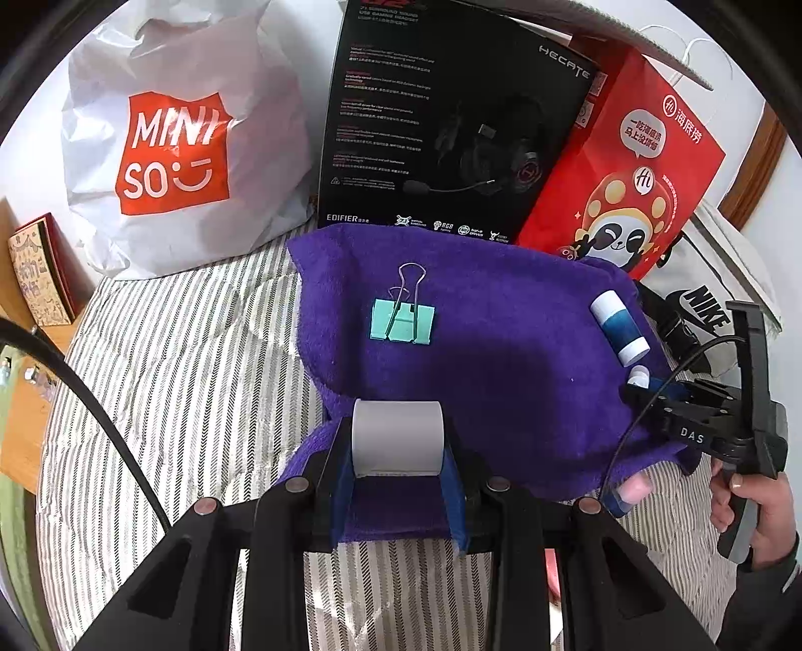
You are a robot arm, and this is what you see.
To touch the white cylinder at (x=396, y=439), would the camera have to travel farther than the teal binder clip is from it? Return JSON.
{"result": "no"}
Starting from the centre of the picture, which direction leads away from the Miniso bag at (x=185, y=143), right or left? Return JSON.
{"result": "right"}
